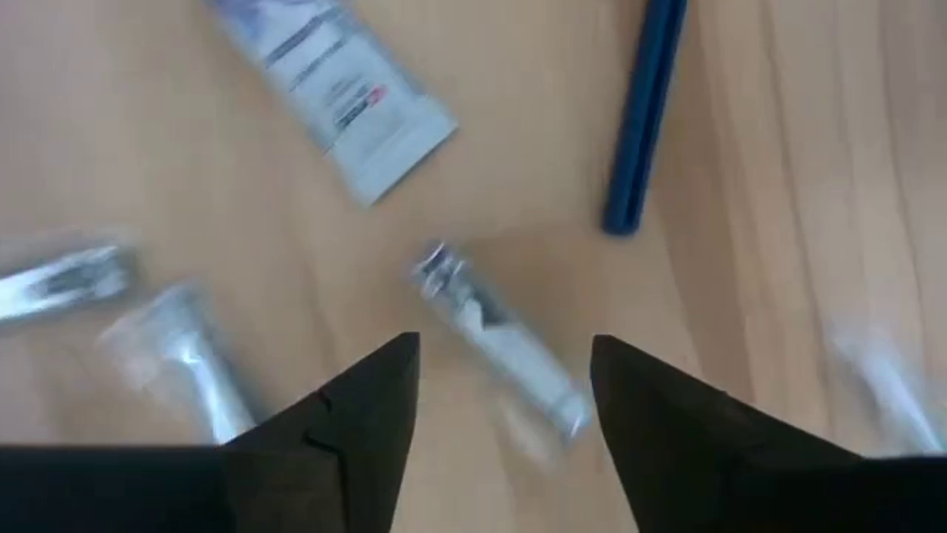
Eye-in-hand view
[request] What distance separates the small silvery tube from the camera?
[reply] Approx. 15.5cm
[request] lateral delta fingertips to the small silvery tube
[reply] Left: 0.2cm
